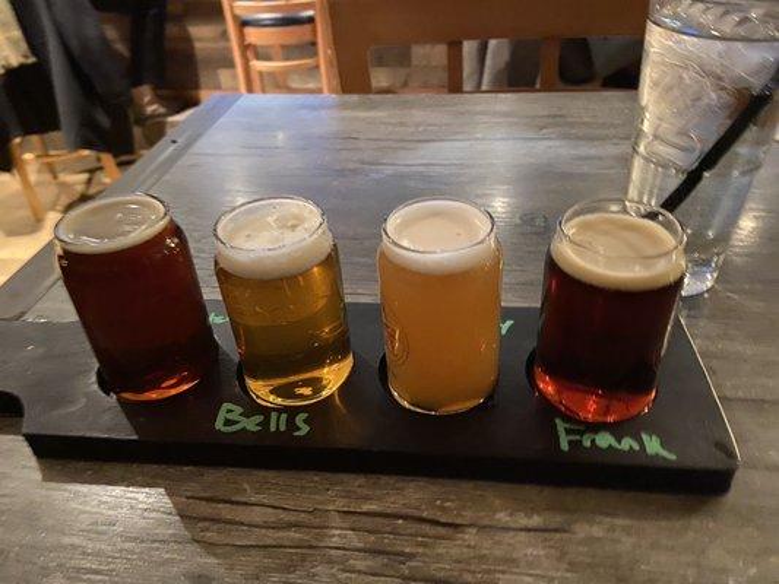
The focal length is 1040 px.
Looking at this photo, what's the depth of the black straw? 50.7 cm
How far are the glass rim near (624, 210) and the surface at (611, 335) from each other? 6.2 cm
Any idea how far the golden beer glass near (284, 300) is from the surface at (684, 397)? 18.6 cm
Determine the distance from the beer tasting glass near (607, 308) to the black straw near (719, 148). 12.6 cm
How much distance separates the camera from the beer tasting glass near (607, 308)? 43.7 cm
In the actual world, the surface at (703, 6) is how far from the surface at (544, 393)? 21.5 cm
